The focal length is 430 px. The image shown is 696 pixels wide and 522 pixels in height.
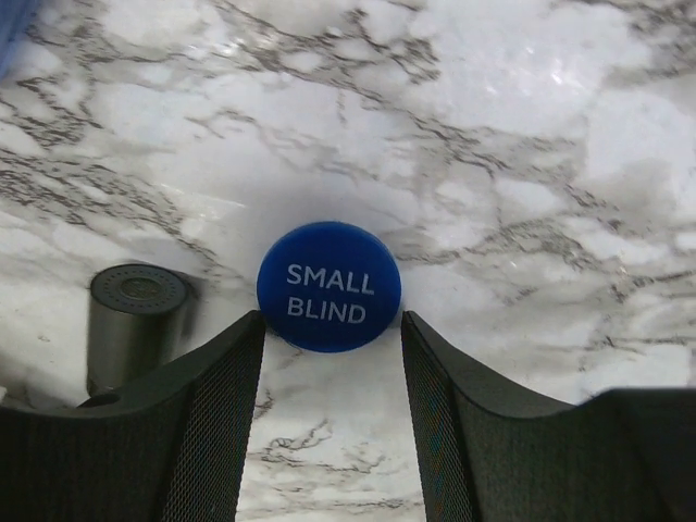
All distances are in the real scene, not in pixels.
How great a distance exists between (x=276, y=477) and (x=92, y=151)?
14.8cm

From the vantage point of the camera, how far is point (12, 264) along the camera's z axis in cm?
14.1

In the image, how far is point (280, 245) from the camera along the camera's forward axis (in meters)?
0.13

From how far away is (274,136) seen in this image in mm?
126

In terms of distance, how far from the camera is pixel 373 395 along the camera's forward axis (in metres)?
0.17

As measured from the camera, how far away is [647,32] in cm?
11.6

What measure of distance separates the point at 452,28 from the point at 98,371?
0.14 metres

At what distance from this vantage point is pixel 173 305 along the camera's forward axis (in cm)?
12.8

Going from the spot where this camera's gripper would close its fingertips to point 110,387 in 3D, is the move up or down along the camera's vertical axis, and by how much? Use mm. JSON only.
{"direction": "down", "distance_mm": 19}

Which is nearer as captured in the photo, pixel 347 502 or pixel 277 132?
pixel 277 132

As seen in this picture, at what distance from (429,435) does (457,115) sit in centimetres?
8.8

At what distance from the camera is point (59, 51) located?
0.12m

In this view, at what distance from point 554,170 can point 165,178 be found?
0.12 m

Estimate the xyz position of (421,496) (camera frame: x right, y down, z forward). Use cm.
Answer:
(3.2, 10.5, 19.4)

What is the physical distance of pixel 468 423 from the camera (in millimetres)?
66

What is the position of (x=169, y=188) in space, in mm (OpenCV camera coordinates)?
(-57, -24, 131)

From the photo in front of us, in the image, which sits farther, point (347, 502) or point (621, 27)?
point (347, 502)

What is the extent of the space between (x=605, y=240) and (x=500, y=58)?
70 mm

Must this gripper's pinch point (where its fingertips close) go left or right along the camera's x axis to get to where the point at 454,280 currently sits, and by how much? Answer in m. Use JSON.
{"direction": "right", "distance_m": 0.042}

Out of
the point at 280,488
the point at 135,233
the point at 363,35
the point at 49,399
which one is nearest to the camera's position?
the point at 363,35

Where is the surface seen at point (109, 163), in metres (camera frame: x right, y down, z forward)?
(-0.073, -0.031, 0.128)

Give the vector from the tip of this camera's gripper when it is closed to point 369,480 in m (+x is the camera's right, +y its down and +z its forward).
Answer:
(0.015, 0.076, 0.039)

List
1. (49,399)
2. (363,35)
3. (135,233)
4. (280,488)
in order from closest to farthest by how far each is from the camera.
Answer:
1. (363,35)
2. (135,233)
3. (49,399)
4. (280,488)

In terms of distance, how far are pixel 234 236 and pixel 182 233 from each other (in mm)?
17

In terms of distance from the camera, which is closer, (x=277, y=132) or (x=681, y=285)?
(x=277, y=132)

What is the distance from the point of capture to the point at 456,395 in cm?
7.8

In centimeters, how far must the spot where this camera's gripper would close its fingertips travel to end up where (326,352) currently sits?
1.7
